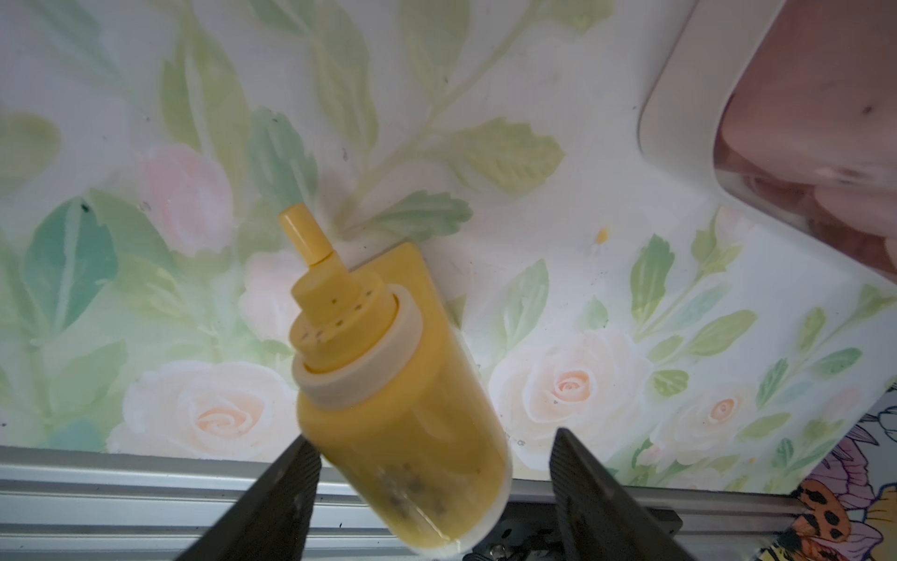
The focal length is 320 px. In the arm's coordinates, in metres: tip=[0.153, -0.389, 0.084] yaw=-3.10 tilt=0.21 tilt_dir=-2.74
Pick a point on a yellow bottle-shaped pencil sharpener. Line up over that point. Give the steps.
Yellow bottle-shaped pencil sharpener: pixel (397, 415)
Spot straight below the gripper: (439, 450)
Error right in the image ≈ -0.012 m
Error up in the image ≈ 0.029 m
Image right, in the arm's axes = (cos(yaw), sin(yaw)) = (cos(-3.10), sin(-3.10)) = (-0.999, -0.042)
Image up, in the arm's axes = (-sin(yaw), cos(yaw)) = (0.042, -0.999)
Move = error right * image right + error up * image up = -0.012 * (-0.999, -0.042) + 0.029 * (0.042, -0.999) = (0.013, -0.028) m
New position = tip + move = (0.153, -0.389) + (0.013, -0.028) = (0.166, -0.417) m
Length of the move = sqrt(0.013^2 + (-0.028)^2) = 0.031 m
Lined up before moving (within 0.02 m)? 0.031 >= 0.02, so no
